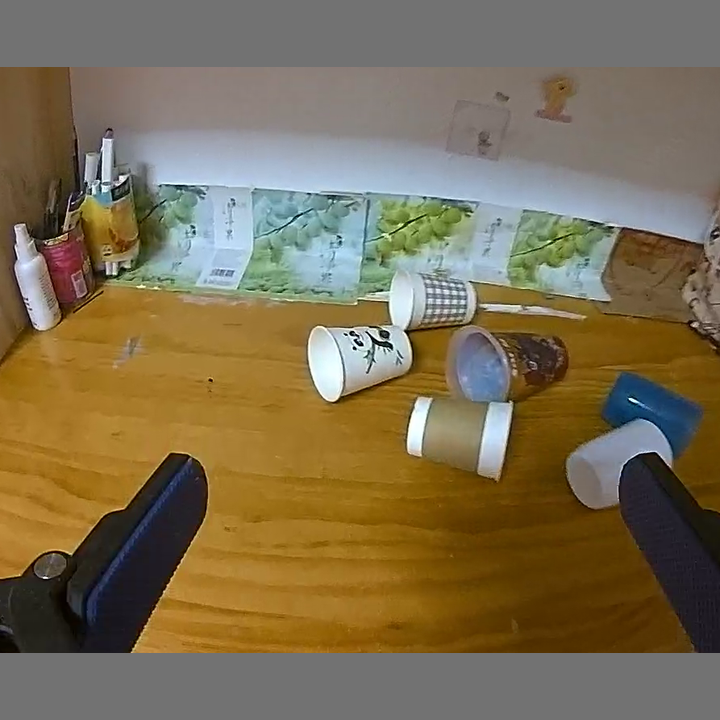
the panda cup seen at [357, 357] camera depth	17.5 inches
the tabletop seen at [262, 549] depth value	14.1 inches
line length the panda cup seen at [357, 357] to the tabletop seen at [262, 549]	7.4 inches
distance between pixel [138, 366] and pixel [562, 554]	17.6 inches
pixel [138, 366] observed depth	19.4 inches
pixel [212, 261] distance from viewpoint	25.4 inches
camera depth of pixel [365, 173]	23.2 inches
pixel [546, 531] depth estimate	14.9 inches
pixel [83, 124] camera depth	21.3 inches
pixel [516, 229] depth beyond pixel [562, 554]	10.6 inches
